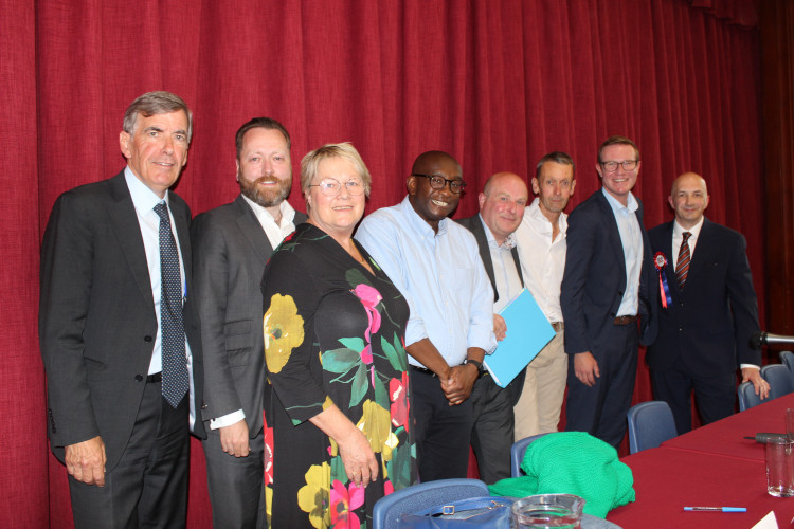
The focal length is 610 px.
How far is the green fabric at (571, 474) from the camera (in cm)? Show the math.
Endpoints: (503, 479), (626, 504)
Physical size ~ 30.5 cm
Size in the image = sqrt((626 - 503)**2 + (504 - 479)**2) = 126 px
Depth = focal length * physical size / size in the image = 610 * 30.5 / 126 = 147.7 cm
